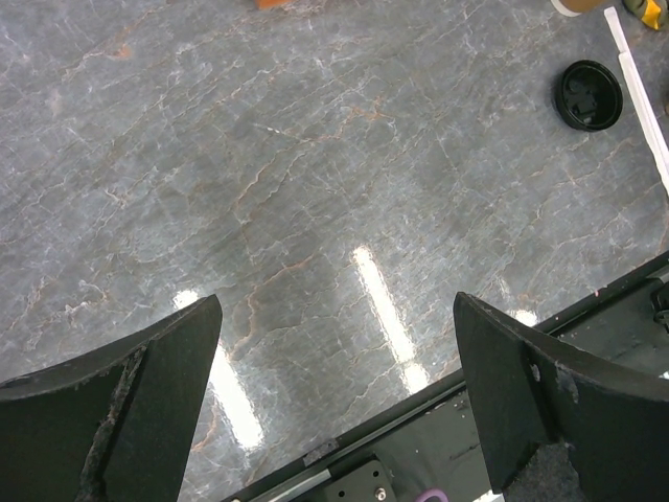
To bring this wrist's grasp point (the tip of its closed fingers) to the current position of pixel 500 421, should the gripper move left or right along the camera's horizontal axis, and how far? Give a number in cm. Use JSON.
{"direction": "right", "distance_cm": 4.4}

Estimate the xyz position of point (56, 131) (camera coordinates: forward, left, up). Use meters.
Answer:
(0.376, 0.263, 0.112)

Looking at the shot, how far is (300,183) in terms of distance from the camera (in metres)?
0.427

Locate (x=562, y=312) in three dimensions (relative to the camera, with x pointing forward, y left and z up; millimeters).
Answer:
(499, -273, -73)

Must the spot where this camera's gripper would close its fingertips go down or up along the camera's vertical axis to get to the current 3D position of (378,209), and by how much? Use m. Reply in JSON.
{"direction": "up", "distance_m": 0.065}

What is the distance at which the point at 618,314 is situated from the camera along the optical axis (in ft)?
1.692

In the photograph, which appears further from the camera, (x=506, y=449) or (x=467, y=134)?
(x=467, y=134)

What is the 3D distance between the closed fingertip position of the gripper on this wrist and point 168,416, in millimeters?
66

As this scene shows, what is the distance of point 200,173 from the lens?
0.404 m

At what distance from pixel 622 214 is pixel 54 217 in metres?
0.647

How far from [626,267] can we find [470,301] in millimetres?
512

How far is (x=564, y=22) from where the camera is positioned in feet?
1.700

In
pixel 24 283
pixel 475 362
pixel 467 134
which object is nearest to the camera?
pixel 475 362

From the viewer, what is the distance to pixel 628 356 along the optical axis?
51.4cm

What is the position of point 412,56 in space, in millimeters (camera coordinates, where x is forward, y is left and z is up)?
(465, -82, 223)

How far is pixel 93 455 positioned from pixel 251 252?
1.129ft

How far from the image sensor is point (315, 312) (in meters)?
0.425

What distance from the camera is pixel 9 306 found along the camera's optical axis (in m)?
0.361

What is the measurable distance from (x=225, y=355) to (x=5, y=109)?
300 mm

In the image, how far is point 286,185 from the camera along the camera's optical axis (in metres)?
0.424

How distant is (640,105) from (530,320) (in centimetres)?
33.1

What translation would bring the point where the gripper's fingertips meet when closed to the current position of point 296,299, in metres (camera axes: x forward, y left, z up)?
(0.272, 0.044, -0.030)

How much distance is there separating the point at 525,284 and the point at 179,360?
18.08 inches

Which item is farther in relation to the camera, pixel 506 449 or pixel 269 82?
pixel 269 82

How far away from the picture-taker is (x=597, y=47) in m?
0.529

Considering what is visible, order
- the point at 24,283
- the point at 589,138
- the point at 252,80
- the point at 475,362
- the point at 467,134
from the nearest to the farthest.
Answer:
the point at 475,362 → the point at 24,283 → the point at 252,80 → the point at 467,134 → the point at 589,138

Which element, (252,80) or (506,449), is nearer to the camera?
(506,449)
